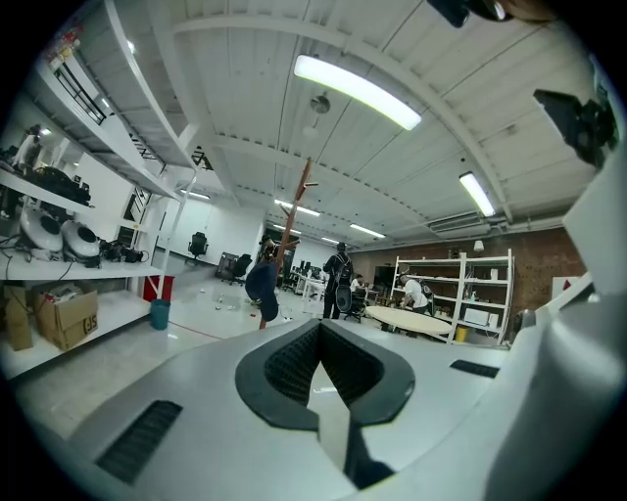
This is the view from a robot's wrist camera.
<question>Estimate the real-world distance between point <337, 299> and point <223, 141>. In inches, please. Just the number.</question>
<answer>133.7</answer>
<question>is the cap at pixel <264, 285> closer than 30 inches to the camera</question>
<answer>yes</answer>
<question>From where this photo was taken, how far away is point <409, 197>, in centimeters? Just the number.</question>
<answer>259.9</answer>
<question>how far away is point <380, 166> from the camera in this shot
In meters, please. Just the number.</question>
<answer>2.096</answer>
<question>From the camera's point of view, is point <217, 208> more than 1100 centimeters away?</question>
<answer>no</answer>
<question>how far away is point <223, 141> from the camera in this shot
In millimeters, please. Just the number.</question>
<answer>1985</answer>
